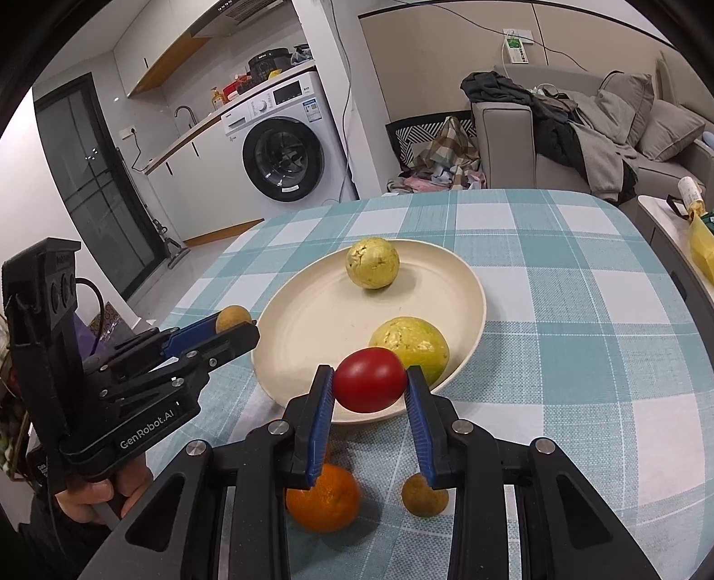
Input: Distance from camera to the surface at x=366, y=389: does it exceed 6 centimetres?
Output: yes
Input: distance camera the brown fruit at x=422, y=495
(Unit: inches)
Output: Maybe 4.3 inches.
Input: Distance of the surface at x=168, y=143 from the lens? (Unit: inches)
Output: It's 74.9 inches away.
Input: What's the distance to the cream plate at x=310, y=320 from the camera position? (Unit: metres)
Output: 0.267 metres from the camera.
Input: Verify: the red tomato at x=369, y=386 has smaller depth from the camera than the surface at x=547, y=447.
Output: no
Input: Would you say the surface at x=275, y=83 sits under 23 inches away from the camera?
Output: no
